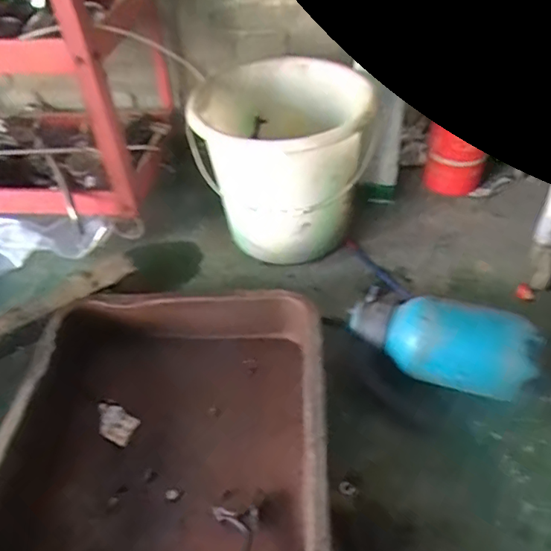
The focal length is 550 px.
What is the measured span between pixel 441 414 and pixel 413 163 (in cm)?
65.6

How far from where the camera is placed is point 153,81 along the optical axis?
133.3cm

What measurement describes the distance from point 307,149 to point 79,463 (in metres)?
0.59

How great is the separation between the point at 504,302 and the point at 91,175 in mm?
852

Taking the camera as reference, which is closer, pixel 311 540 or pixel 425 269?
pixel 311 540

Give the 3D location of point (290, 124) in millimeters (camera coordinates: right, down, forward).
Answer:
(31, -325, 1180)

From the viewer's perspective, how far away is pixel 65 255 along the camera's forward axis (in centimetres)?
111.2

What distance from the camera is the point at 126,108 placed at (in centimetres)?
131.9

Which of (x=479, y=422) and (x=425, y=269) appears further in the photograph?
(x=425, y=269)

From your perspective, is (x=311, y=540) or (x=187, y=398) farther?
(x=187, y=398)

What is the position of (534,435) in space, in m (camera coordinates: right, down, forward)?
(0.377, 0.233, 0.795)

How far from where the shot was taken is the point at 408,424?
824 mm

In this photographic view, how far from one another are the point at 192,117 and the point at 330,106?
360mm

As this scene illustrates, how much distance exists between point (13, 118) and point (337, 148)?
0.92m

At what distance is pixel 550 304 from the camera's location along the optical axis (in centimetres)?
98.7

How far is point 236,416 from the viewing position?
84.4cm

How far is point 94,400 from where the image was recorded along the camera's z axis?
0.85 metres

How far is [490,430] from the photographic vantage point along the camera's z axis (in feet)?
2.63

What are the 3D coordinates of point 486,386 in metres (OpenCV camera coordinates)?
(0.313, 0.164, 0.810)

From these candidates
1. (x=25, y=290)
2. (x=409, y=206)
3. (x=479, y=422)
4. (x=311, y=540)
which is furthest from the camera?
(x=409, y=206)

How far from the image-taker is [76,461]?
79.5 centimetres

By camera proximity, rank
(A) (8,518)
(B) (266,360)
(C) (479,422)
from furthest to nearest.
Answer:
(B) (266,360), (C) (479,422), (A) (8,518)

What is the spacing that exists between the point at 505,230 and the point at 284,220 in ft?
1.53
